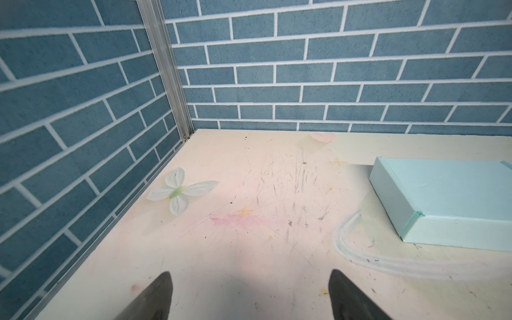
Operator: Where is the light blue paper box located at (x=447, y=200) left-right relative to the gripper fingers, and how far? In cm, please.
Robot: 22.2 cm right
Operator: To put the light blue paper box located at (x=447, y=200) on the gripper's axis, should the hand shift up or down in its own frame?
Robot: down
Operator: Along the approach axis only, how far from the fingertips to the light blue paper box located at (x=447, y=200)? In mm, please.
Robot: 102 mm
